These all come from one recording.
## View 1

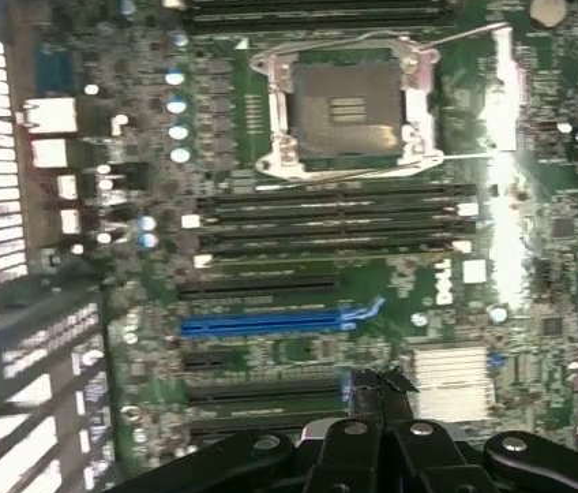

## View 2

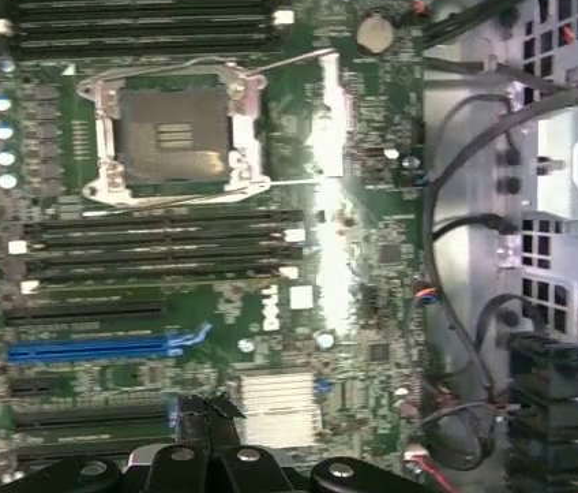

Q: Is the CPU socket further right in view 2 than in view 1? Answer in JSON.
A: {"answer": "no"}
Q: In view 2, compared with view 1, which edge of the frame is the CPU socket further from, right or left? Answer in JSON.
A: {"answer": "right"}
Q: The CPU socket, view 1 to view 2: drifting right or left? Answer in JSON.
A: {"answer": "left"}
